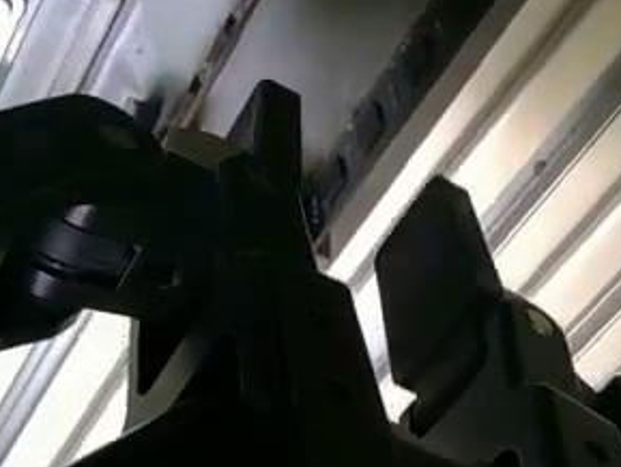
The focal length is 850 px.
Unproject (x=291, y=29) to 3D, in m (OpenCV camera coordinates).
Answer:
(-0.004, -0.043, 0.178)

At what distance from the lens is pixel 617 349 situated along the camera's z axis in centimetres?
23.4

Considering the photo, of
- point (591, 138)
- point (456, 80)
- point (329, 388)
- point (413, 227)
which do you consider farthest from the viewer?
point (591, 138)

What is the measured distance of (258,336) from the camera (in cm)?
8.8

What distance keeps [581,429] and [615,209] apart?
130mm

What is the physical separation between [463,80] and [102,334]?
0.12 metres

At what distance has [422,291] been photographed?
13.5 centimetres

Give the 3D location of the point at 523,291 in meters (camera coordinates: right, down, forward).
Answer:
(0.056, 0.015, 0.225)

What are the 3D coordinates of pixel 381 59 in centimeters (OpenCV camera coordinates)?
(1.5, -3.7, 18.1)

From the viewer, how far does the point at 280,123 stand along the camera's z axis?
0.13 metres

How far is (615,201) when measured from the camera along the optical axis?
0.689ft

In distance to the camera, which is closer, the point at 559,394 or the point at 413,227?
the point at 559,394

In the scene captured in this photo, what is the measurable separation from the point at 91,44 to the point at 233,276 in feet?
0.31

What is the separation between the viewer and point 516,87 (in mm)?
195

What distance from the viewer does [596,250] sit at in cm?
21.7

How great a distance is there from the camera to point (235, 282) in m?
0.10

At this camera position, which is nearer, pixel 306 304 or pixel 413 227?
pixel 306 304

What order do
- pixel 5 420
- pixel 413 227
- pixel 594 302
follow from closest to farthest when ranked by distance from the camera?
pixel 413 227, pixel 594 302, pixel 5 420

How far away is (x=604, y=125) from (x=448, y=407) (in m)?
0.11

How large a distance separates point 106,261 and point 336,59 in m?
0.10

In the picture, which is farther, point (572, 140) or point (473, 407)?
point (572, 140)

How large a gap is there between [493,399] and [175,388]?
1.53 inches

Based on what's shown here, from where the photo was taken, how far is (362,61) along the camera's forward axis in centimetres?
18.1
